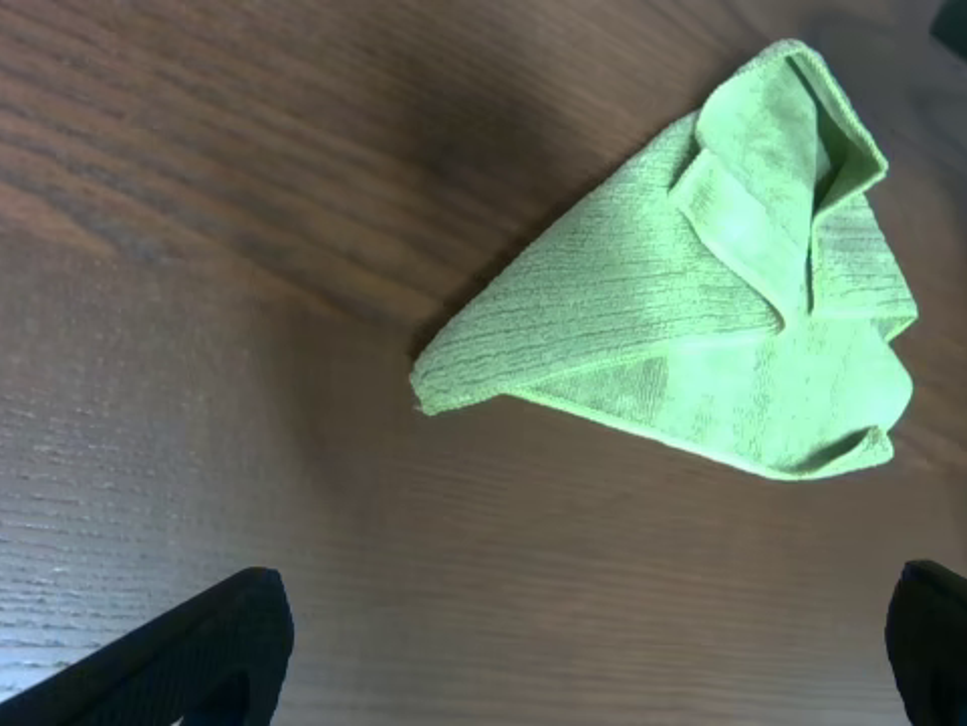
Query: how far do I still have to push forward to be even with the green cloth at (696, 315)
In mm, please. Just the number.
Result: 218
Query: The green cloth right of the gripper? (yes/no)
Result: yes
